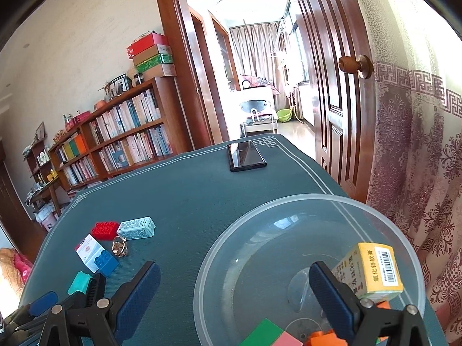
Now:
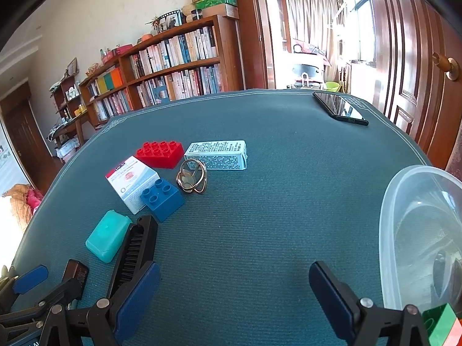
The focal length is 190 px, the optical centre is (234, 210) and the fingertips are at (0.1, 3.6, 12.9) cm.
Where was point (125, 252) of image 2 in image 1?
[88, 296]
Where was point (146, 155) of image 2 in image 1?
[97, 232]
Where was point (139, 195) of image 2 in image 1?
[94, 261]
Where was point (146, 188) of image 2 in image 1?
[96, 256]
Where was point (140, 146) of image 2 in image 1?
[94, 225]
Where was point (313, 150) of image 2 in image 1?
[198, 211]
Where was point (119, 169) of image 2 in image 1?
[82, 244]
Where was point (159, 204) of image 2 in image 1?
[103, 266]
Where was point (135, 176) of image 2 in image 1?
[90, 249]
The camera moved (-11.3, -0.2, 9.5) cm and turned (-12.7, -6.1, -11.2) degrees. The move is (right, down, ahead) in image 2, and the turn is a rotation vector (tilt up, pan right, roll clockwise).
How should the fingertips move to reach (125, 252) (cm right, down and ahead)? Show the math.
Same point in image 1: (88, 296)
Lens distortion: too large to triangulate
Estimated depth ≈ 13.6 cm
Right of the camera ≈ -9.1 cm
Down from the camera ≈ 3.5 cm
From the fingertips = (right, down, depth) - fingertips = (-9.1, 3.5, 13.6) - (0.1, 3.6, 12.9) = (-9.2, -0.1, 0.7) cm
Between the fingers? no
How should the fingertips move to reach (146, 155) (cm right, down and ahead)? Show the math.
Same point in image 1: (97, 232)
Lens distortion: too large to triangulate
Estimated depth ≈ 21.8 cm
Right of the camera ≈ -11.2 cm
Down from the camera ≈ -7.1 cm
From the fingertips = (right, down, depth) - fingertips = (-11.2, -7.1, 21.8) - (0.1, 3.6, 12.9) = (-11.3, -10.7, 8.9) cm
Between the fingers? no
